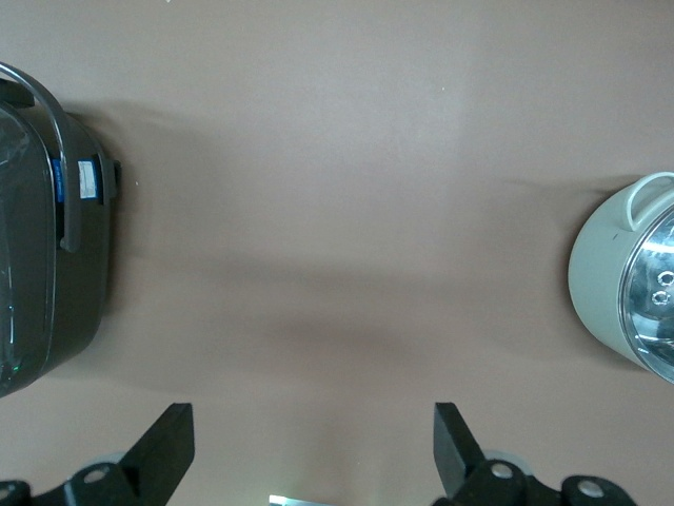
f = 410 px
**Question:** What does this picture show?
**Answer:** A plain beige-grey surface seen from above, with a dark, handled container at the left edge, a pale green container with a clear top at the right edge, and two black gripper fingers at the bottom.

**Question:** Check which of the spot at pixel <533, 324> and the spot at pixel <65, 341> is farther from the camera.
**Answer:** The spot at pixel <533, 324>.

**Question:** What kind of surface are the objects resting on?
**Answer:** A plain beige-grey surface

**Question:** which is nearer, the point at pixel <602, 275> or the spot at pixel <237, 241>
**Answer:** The point at pixel <602, 275>.

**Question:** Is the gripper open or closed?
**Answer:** Open

